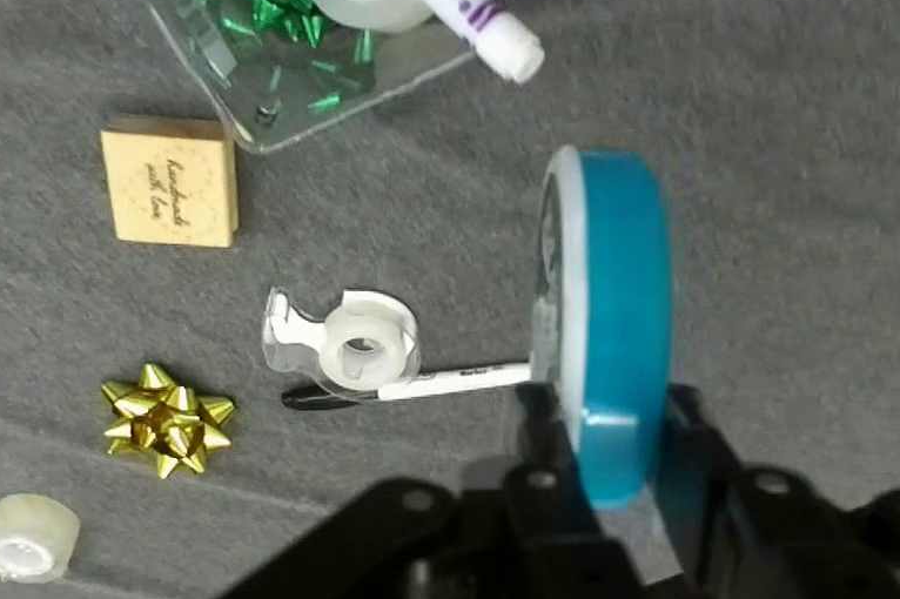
Width of the wooden block greater than 1in?
yes
The white marker and the teal round roll at column 630, row 278: which is further from the camera?
For the white marker versus the teal round roll at column 630, row 278, the deeper object is the white marker.
Which is at less depth: the tape roll at column 26, row 534 or the wooden block?
Comparing the tape roll at column 26, row 534 with the wooden block, the nearer to the camera is the wooden block.
